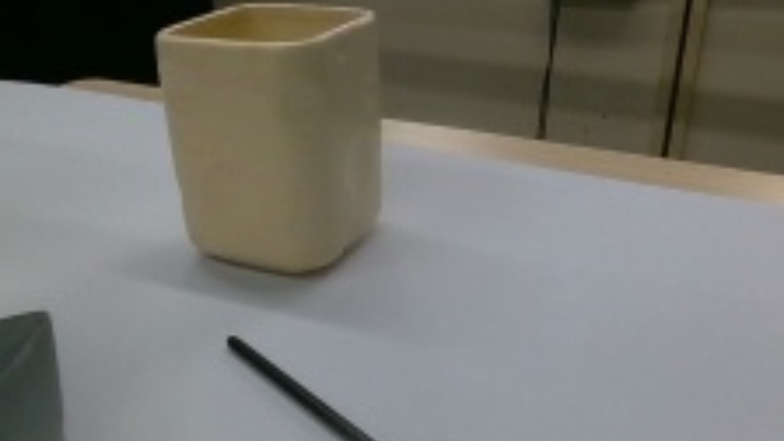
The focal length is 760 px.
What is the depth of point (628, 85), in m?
1.47
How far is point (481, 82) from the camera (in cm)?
159.0
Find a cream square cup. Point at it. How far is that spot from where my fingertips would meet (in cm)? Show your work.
Where the fingertips would meet: pixel (422, 342), depth ~ 11.2 cm
Cream square cup: pixel (267, 68), depth ~ 30.6 cm
Ahead = object depth - fingertip depth = 30.6 - 11.2 = 19.4 cm
Right of the fingertips ~ -4.7 cm
Down from the fingertips ~ -9.6 cm
Distance = sqrt(ahead**2 + right**2 + down**2) = sqrt(19.4**2 + (-4.7)**2 + (-9.6)**2) = 22.1 cm
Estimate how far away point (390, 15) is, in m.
1.62
